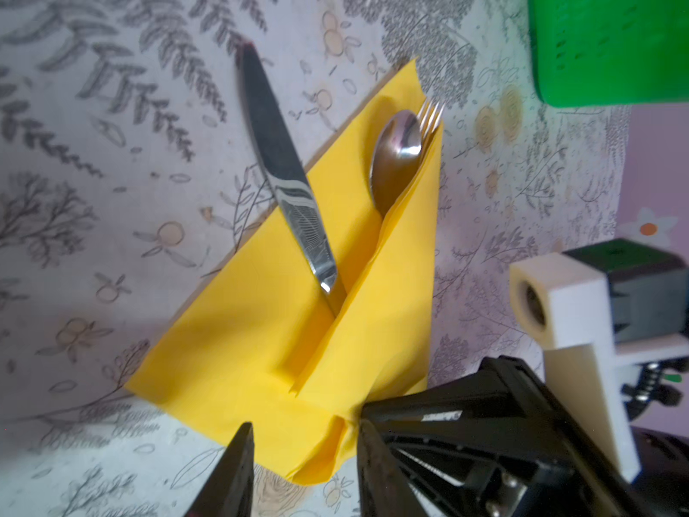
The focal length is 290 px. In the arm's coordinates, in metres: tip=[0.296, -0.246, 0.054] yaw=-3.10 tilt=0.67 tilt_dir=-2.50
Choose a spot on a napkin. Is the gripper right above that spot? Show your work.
Napkin: pixel (258, 358)
Going straight down, the gripper lands at: (254, 385)
Offset right in the image ~ 0.002 m
Offset up in the image ~ 0.012 m
Image right, in the arm's axes = (cos(yaw), sin(yaw)) = (cos(-3.10), sin(-3.10)) = (-0.999, -0.042)
Image up, in the arm's axes = (-sin(yaw), cos(yaw)) = (0.042, -0.999)
Move = offset right * image right + offset up * image up = 0.002 * (-0.999, -0.042) + 0.012 * (0.042, -0.999) = (-0.001, -0.012) m
Target = tip + move = (0.296, -0.246) + (-0.001, -0.012) = (0.295, -0.258) m
Length of the move = sqrt((-0.001)**2 + (-0.012)**2) = 0.012 m
Lined up (within 0.02 m)? 0.012 < 0.02, so yes
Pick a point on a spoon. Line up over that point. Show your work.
Spoon: pixel (398, 147)
Going straight down, the gripper lands at: (254, 385)
Offset right in the image ~ 0.074 m
Offset up in the image ~ 0.104 m
Image right, in the arm's axes = (cos(yaw), sin(yaw)) = (cos(-3.10), sin(-3.10)) = (-0.999, -0.042)
Image up, in the arm's axes = (-sin(yaw), cos(yaw)) = (0.042, -0.999)
Move = offset right * image right + offset up * image up = 0.074 * (-0.999, -0.042) + 0.104 * (0.042, -0.999) = (-0.070, -0.107) m
Target = tip + move = (0.296, -0.246) + (-0.070, -0.107) = (0.226, -0.353) m
Length of the move = sqrt((-0.070)**2 + (-0.107)**2) = 0.128 m
Lined up before moving (within 0.02 m)? 0.128 >= 0.02, so no
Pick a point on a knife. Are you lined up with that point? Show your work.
Knife: pixel (278, 157)
Going straight down, the gripper lands at: (254, 385)
Offset right in the image ~ 0.012 m
Offset up in the image ~ 0.093 m
Image right, in the arm's axes = (cos(yaw), sin(yaw)) = (cos(-3.10), sin(-3.10)) = (-0.999, -0.042)
Image up, in the arm's axes = (-sin(yaw), cos(yaw)) = (0.042, -0.999)
Move = offset right * image right + offset up * image up = 0.012 * (-0.999, -0.042) + 0.093 * (0.042, -0.999) = (-0.008, -0.093) m
Target = tip + move = (0.296, -0.246) + (-0.008, -0.093) = (0.288, -0.339) m
Length of the move = sqrt((-0.008)**2 + (-0.093)**2) = 0.093 m
Lined up (within 0.02 m)? 0.093 >= 0.02, so no
